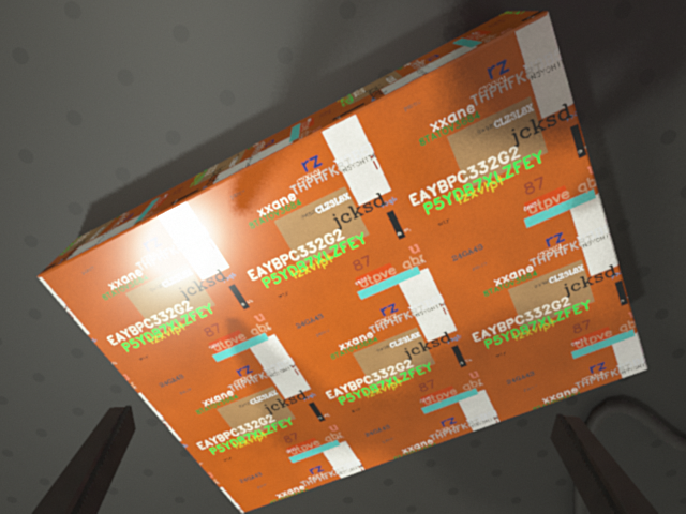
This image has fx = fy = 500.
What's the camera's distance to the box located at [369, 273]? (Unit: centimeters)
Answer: 18.8 cm
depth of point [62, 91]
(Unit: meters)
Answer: 0.187 m
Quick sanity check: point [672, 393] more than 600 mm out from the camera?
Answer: No
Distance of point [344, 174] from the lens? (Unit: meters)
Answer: 0.171 m
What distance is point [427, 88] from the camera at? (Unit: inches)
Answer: 6.3 in
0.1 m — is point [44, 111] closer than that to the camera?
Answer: No
